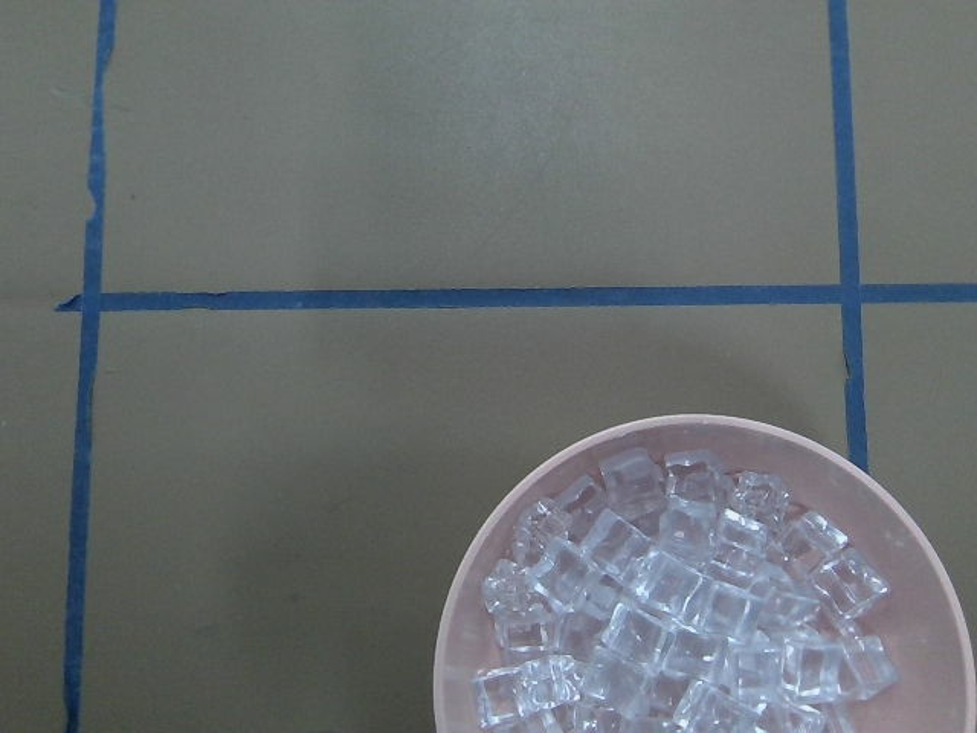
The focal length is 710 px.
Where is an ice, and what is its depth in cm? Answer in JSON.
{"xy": [852, 587], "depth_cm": 30.5}
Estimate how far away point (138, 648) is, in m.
0.365
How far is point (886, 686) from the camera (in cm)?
29.8
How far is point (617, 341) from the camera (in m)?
0.372
